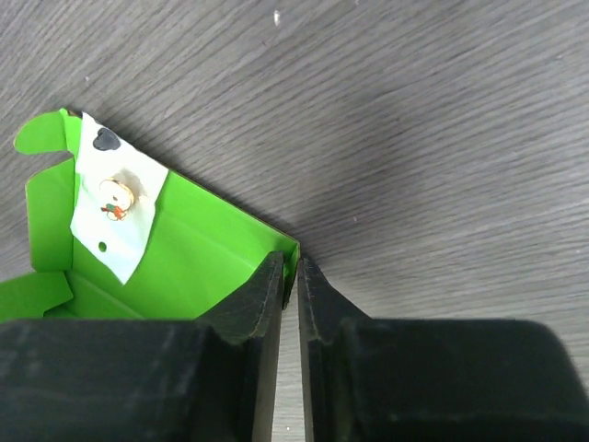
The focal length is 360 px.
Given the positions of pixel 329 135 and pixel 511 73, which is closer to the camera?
pixel 511 73

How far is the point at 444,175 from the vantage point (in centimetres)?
11.5

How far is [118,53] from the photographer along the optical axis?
5.64 inches

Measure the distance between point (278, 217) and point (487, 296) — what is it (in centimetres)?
8.2

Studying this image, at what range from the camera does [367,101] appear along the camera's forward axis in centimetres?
11.5

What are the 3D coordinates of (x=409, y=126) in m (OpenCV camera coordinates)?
(0.036, -0.030, 0.113)

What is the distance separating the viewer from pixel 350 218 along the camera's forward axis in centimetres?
13.4

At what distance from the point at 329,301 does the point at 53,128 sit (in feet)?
0.487

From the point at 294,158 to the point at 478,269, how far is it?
75 mm

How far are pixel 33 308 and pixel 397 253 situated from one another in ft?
0.614

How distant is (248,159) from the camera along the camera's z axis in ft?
0.461

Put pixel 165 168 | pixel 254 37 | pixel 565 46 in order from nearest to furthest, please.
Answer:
pixel 565 46 < pixel 254 37 < pixel 165 168

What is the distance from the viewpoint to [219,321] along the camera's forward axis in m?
0.080

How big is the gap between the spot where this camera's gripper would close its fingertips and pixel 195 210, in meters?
0.047

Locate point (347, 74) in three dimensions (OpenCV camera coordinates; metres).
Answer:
(0.016, -0.047, 0.114)

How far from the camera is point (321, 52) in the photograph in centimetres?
11.4

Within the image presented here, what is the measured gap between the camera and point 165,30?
0.131 m

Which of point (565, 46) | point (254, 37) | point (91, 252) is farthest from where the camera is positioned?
point (91, 252)

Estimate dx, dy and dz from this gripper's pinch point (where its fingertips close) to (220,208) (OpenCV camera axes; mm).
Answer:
(-29, -23, 0)

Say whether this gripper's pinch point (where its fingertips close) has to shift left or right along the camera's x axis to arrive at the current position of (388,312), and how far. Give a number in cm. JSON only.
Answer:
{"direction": "right", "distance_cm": 4.0}

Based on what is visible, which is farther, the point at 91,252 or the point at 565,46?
the point at 91,252

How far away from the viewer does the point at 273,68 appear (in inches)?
4.81

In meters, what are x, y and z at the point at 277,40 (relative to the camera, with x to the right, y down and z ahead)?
(-0.006, -0.059, 0.118)

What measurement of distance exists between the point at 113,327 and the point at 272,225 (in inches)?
4.51

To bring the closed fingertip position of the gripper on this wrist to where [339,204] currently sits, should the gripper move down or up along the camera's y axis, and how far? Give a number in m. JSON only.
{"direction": "up", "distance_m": 0.024}

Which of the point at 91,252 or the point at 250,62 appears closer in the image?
the point at 250,62

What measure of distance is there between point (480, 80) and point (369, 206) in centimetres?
5.2
